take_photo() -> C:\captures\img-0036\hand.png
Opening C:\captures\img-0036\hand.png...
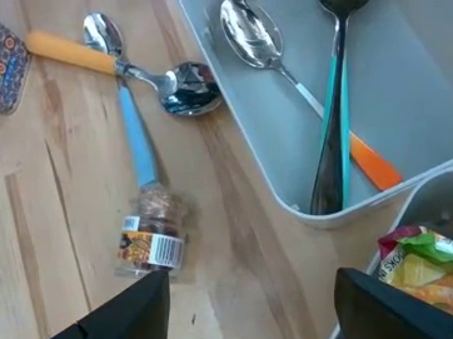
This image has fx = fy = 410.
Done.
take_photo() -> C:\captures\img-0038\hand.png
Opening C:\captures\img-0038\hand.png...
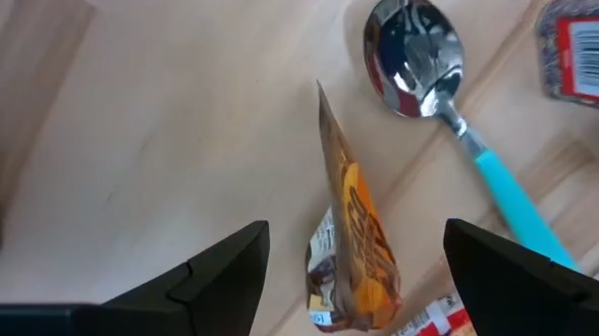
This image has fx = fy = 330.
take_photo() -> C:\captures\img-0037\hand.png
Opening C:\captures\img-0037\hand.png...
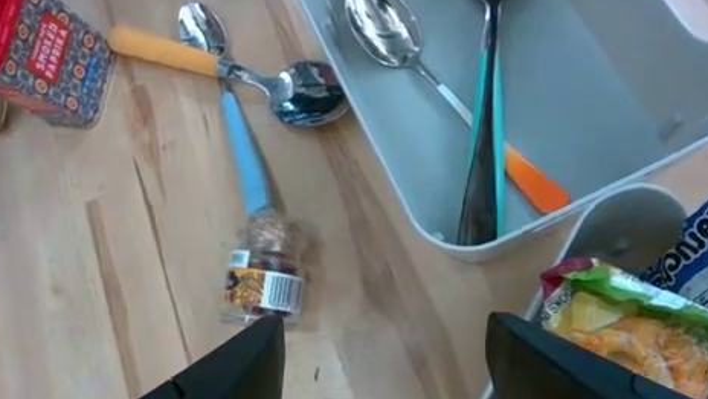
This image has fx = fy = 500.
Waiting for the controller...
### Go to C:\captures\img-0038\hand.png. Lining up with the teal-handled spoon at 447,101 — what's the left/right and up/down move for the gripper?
right 4.0 cm, up 3.7 cm

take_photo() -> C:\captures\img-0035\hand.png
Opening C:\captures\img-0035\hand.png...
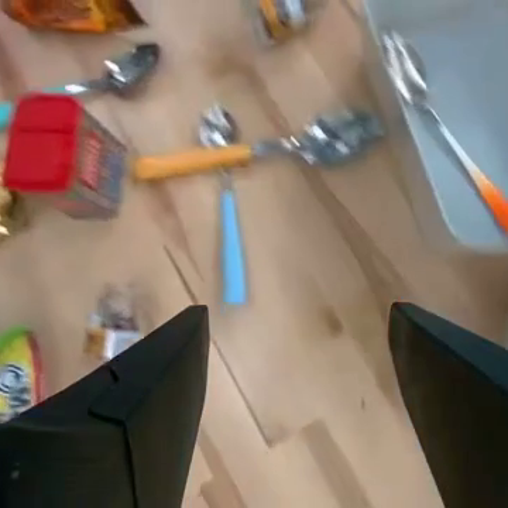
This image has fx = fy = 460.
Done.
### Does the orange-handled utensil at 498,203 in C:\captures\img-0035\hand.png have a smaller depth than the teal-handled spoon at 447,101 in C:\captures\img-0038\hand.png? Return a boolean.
false

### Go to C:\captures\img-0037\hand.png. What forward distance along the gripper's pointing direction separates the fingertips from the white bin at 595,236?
8.1 cm

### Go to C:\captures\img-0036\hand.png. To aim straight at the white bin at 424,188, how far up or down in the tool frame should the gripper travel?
up 0.8 cm

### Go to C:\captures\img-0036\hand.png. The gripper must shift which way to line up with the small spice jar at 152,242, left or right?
left

